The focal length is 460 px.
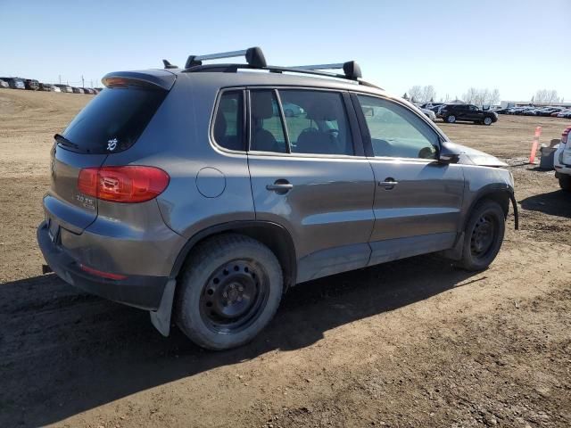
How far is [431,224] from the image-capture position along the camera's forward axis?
4.38 metres

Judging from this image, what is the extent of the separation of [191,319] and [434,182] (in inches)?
102

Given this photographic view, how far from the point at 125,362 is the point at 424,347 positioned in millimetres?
2161

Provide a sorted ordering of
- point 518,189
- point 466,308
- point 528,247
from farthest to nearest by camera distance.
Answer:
point 518,189 → point 528,247 → point 466,308

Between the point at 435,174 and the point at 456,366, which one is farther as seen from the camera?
the point at 435,174

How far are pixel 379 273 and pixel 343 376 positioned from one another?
201cm

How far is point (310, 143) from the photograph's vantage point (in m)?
3.57

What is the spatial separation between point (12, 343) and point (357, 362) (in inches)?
96.2

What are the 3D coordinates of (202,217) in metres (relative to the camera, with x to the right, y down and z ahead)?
(-0.53, 0.02, 2.88)

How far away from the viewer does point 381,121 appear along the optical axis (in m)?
4.09

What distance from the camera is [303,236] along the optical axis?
3.43m

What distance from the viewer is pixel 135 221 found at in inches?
108

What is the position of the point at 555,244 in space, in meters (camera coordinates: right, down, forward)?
(3.60, 0.41, 6.09)

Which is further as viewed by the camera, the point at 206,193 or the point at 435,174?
the point at 435,174

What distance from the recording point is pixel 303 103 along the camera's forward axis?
142 inches

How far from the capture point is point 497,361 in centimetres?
328

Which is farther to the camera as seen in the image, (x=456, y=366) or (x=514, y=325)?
(x=514, y=325)

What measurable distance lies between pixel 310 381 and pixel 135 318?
1.55m

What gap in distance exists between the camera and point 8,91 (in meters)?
49.2

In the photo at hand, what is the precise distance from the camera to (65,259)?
9.99 feet

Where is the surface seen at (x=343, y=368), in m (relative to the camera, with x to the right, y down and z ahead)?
(0.40, 1.07, 3.14)

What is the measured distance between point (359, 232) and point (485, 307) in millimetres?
1461

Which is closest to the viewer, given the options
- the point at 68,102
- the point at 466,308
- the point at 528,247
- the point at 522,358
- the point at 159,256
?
the point at 159,256
